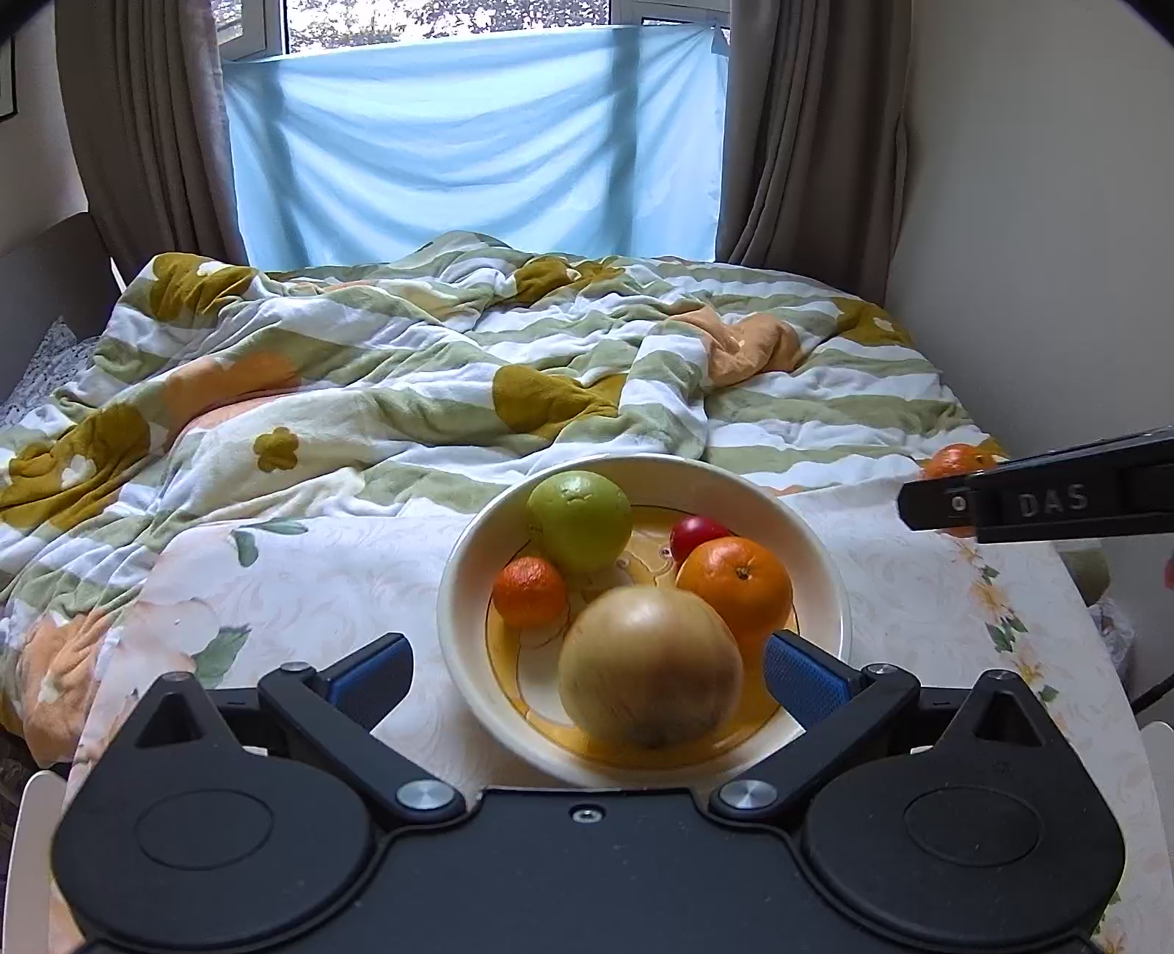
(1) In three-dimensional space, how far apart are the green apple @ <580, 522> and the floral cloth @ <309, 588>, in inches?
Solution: 6.5 in
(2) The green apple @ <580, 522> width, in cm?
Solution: 5.4 cm
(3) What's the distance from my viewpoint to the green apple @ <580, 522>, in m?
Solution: 0.265 m
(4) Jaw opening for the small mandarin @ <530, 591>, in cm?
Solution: 3.6 cm
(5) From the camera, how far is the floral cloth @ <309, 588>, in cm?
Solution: 28.9 cm
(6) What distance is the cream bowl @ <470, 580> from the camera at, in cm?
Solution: 26.5 cm
